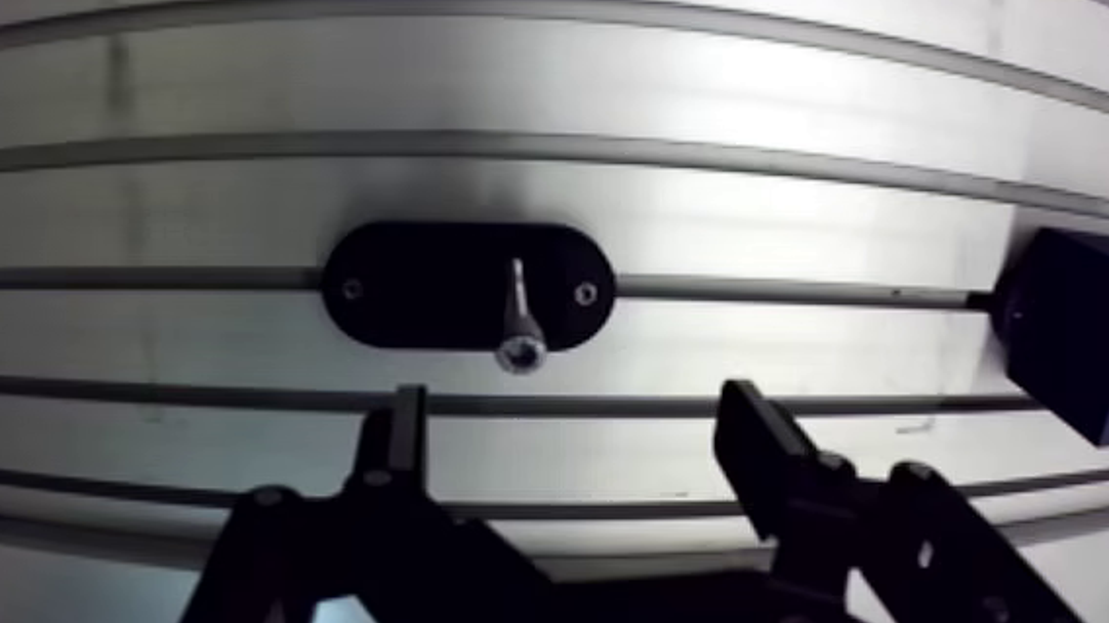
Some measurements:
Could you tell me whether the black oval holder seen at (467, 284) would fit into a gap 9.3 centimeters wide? yes
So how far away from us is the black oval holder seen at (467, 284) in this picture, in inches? 10.1 inches
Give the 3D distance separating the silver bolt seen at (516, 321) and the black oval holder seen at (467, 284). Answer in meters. 0.035 meters
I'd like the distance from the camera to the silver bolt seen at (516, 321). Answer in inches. 9.0 inches
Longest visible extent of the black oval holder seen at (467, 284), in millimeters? 104 millimeters
